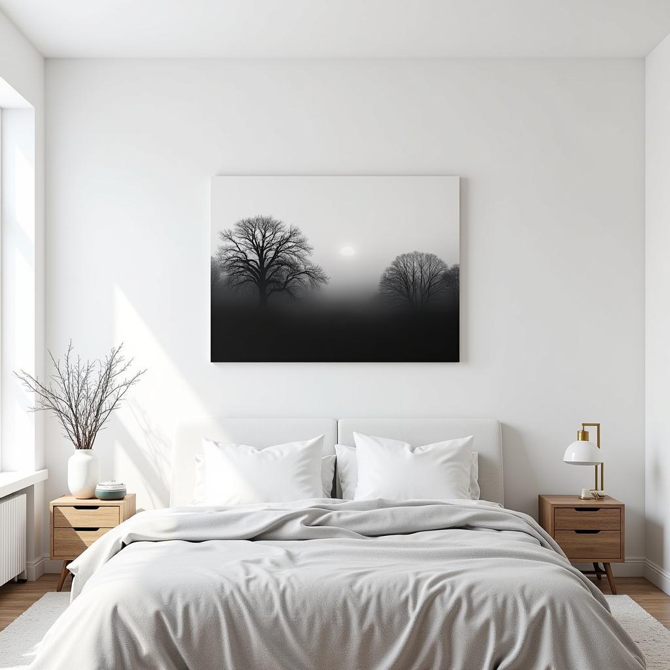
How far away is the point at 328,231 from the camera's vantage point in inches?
172

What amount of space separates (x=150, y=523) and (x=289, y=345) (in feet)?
5.03

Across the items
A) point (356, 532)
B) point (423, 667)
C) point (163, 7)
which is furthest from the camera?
point (163, 7)

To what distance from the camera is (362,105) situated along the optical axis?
442cm

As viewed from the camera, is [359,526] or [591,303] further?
[591,303]

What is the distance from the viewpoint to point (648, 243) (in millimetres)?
4375

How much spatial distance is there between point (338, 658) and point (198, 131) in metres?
3.21

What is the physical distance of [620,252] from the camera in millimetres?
4414

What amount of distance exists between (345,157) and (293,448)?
180cm

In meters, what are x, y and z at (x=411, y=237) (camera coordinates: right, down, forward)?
(0.47, -0.60, 4.36)

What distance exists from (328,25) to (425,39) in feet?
1.96

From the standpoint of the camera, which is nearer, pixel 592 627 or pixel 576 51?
pixel 592 627

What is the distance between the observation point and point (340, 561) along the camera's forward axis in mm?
2752

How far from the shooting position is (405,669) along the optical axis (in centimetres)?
239

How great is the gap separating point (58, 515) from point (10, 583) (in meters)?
0.58

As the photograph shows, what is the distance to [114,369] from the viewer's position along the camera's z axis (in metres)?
4.40

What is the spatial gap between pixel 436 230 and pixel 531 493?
1.71 metres

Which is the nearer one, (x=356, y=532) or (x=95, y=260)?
(x=356, y=532)

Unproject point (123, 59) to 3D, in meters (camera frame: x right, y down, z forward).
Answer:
(-1.31, -1.70, 4.42)

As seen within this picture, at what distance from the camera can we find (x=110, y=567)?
9.16 feet

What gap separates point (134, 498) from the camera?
4203 mm

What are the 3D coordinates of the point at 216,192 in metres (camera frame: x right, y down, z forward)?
(-0.72, -0.87, 4.35)

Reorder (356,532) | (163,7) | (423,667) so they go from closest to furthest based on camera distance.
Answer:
(423,667) < (356,532) < (163,7)
